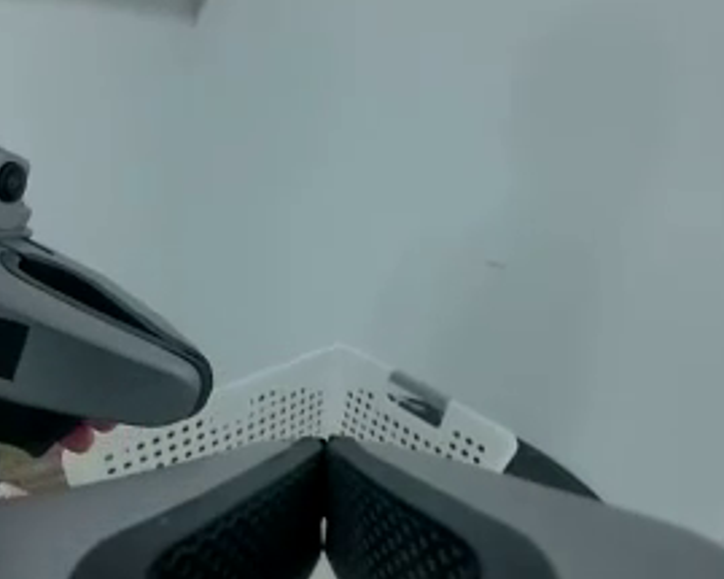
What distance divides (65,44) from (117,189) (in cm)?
54.0

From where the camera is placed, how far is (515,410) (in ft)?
2.307

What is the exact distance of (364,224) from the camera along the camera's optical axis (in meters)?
0.872

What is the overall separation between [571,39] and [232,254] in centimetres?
107.7

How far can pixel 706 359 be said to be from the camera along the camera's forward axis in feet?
1.580

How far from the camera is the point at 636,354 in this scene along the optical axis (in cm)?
55.1

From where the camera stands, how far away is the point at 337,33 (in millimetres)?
826

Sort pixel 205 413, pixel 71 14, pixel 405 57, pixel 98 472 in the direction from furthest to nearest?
pixel 71 14 → pixel 405 57 → pixel 205 413 → pixel 98 472

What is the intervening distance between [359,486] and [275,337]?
43.20 inches

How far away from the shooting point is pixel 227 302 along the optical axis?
4.373 ft

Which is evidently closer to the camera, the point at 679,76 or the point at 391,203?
the point at 679,76

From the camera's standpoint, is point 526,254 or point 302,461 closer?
point 302,461

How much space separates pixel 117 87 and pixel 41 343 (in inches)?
58.83

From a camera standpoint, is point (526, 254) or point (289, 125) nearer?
point (526, 254)

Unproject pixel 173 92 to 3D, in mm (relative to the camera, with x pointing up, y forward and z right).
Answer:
(729, 1323, -706)

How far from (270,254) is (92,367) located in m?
1.032

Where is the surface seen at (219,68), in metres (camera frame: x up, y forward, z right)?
(0.719, 1.167, -0.466)

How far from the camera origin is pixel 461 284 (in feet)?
2.429

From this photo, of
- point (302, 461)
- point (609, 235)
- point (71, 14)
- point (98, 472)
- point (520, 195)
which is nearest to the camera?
point (302, 461)

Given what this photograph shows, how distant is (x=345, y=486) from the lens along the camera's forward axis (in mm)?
104

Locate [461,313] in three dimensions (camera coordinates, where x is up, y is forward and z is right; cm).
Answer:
(-4.6, 75.0, 18.5)

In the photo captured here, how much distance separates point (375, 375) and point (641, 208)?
44.1cm

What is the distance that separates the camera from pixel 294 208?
102.0cm
